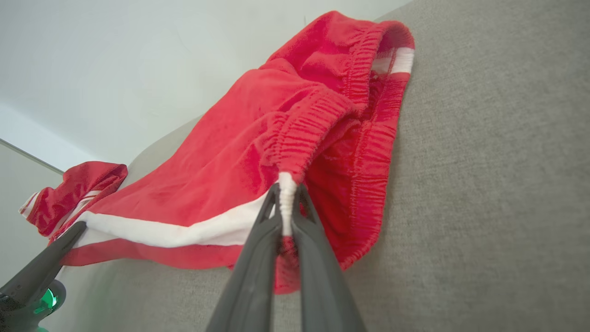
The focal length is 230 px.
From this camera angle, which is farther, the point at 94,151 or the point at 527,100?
the point at 94,151

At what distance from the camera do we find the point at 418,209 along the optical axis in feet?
0.366

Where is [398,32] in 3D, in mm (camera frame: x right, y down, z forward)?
(74, -110, 162)

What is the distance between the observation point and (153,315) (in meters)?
0.184

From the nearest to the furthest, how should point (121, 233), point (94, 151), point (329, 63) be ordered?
point (329, 63) < point (121, 233) < point (94, 151)

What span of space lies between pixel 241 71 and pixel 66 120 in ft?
2.671

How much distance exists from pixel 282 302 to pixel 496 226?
0.107 meters

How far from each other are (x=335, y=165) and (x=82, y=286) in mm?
397

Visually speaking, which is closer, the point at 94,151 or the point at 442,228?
the point at 442,228

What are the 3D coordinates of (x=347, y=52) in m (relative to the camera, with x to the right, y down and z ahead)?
(0.039, -0.098, 0.169)

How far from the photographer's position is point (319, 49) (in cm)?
19.8

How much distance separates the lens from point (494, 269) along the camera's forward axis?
8.4 centimetres

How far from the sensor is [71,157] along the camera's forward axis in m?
1.005

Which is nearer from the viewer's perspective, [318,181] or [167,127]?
[318,181]

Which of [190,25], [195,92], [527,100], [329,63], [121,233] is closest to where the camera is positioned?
[527,100]

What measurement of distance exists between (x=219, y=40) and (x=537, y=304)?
616 millimetres

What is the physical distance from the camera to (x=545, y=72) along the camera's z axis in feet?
0.372

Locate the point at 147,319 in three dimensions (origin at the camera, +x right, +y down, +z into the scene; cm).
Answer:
(-12.5, 11.6, 18.5)

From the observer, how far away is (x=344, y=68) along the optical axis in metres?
0.162

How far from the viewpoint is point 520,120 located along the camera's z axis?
0.107 metres

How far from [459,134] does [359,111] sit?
58mm

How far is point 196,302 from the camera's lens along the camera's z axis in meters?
0.165

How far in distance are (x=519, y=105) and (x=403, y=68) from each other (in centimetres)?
7.8
